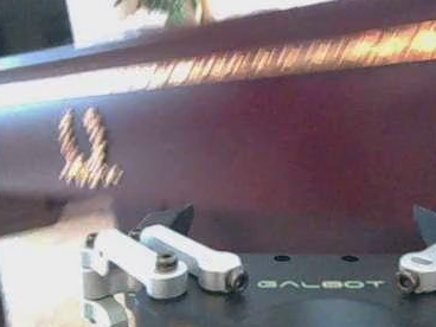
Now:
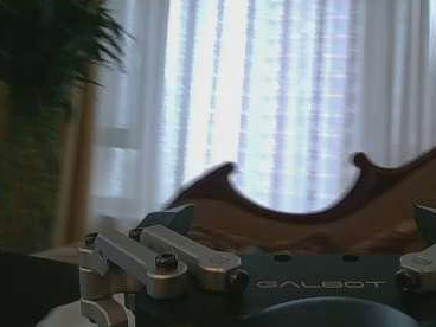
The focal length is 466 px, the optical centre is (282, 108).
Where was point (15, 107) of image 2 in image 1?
[149, 4]
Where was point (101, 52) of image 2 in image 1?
out of view
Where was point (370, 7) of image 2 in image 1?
out of view
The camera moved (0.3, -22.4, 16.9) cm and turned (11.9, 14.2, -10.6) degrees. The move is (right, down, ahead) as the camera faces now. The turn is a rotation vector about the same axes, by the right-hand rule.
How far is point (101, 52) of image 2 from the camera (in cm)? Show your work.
Same point in image 1: out of view, so can't triangulate
Depth ≈ 240.2 cm
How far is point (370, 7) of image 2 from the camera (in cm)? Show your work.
Same point in image 1: out of view, so can't triangulate
Depth ≈ 244.6 cm
